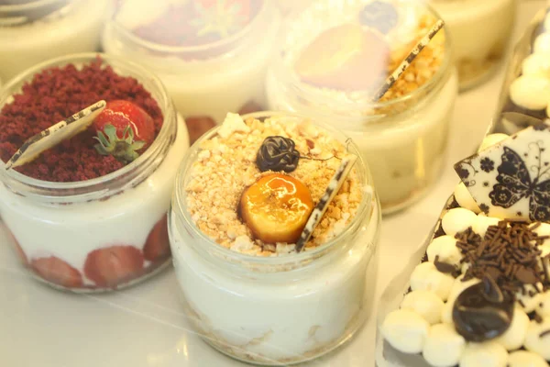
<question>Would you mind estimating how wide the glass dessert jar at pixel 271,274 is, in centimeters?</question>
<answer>7.7 cm</answer>
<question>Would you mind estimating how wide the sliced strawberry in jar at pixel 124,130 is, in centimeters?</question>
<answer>2.4 cm</answer>
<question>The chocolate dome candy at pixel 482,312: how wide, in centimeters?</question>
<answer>1.9 cm</answer>
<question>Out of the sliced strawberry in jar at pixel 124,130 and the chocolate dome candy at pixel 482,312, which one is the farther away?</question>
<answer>the sliced strawberry in jar</answer>
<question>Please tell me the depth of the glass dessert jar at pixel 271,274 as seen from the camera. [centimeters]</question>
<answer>37.9 cm</answer>
